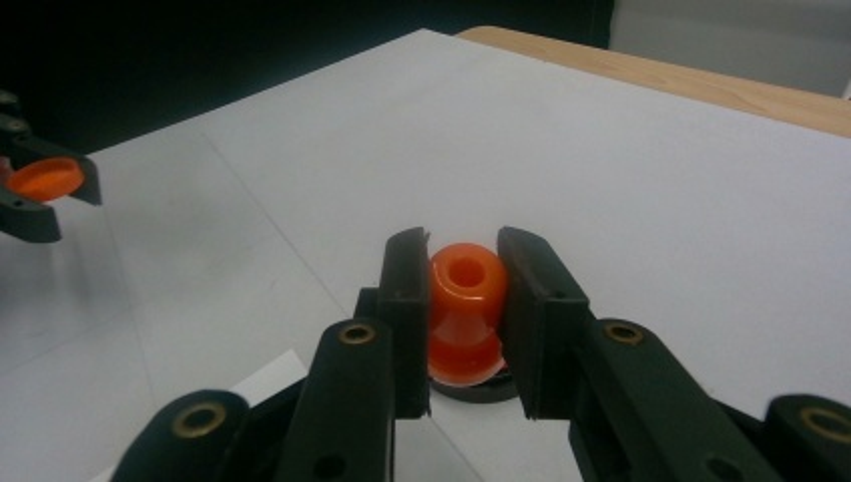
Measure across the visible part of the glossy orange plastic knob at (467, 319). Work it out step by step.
Physical size ~ 3.1 cm
Edge pixels: (466, 384), (469, 244)
Apparent size = sqrt((469 - 466)**2 + (384 - 244)**2) = 140 px
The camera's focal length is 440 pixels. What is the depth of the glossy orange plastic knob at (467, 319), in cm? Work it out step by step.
Depth = focal length * physical size / apparent size = 440 * 3.1 / 140 = 9.7 cm
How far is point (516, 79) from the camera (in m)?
0.397
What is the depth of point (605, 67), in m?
0.431
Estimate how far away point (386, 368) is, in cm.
6.2
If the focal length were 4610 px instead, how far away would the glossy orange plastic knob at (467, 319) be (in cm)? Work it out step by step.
Depth = focal length * physical size / apparent size = 4610 * 3.1 / 140 = 102.1 cm
